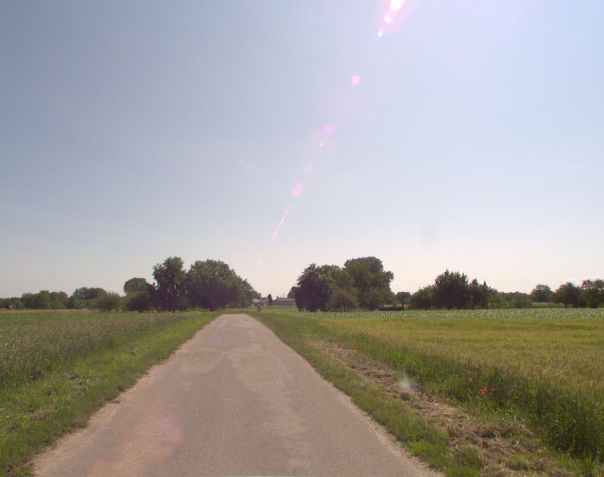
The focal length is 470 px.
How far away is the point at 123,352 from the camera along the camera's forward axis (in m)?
12.1

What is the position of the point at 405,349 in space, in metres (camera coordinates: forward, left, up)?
(10.45, -2.20, -2.43)

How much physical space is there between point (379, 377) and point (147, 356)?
587cm

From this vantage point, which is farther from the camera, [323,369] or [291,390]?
[323,369]

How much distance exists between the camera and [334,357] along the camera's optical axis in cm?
1106

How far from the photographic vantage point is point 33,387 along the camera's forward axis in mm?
7114

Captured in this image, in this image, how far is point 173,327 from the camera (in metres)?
22.9

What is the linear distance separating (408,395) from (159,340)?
11237 millimetres

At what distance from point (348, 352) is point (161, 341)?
6.92m

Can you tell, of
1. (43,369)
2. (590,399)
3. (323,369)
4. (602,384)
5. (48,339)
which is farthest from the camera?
(48,339)

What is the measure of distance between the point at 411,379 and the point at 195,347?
898 cm

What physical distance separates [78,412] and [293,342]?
33.0 ft

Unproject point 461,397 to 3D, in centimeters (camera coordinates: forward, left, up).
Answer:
(703, -228, -232)

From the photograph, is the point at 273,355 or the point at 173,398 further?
the point at 273,355

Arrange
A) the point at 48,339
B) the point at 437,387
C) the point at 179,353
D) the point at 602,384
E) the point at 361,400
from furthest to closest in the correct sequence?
the point at 179,353 > the point at 48,339 > the point at 437,387 > the point at 361,400 > the point at 602,384

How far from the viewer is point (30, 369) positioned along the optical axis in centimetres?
800

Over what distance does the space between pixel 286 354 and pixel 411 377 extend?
5.34 m

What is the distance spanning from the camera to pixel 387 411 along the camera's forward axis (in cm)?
604

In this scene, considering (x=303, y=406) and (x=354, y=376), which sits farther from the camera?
(x=354, y=376)

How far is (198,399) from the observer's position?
682 centimetres

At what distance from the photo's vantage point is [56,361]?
8.86 metres

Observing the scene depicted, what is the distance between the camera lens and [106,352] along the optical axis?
38.5 ft

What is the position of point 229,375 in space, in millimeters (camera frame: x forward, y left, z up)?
(9074, 1458, -2698)
